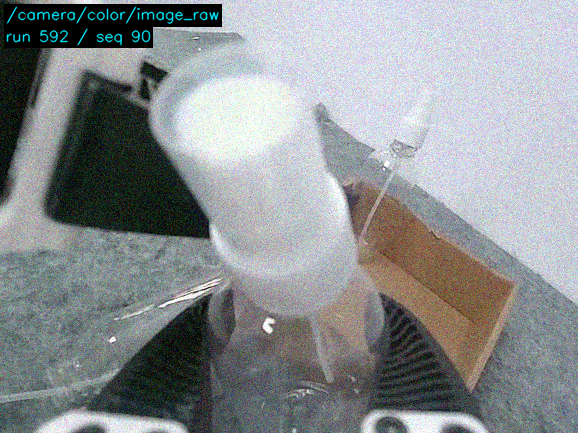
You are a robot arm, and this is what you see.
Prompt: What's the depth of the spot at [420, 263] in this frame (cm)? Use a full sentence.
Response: From the viewpoint of this photo, the spot at [420, 263] is 35.2 cm away.

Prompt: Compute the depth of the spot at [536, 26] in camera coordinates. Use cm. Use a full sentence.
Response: The spot at [536, 26] appears at a camera distance of 39.5 cm.

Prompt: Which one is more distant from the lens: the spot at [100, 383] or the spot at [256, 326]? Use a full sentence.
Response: Comparing the spot at [256, 326] and the spot at [100, 383], the more distant object is the spot at [100, 383].

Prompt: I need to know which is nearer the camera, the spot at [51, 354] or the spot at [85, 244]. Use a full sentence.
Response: From the camera's viewpoint, the closer of the spot at [51, 354] and the spot at [85, 244] is the spot at [51, 354].

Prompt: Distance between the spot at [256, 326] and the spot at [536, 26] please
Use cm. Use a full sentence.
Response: Measured point to point, the spot at [256, 326] and the spot at [536, 26] are 43.9 cm apart.

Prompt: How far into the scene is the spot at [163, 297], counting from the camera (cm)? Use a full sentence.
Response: From the lens, the spot at [163, 297] is about 26.1 cm away.

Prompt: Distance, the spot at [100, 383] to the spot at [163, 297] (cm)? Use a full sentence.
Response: From the spot at [100, 383] to the spot at [163, 297] it is 6.4 cm.

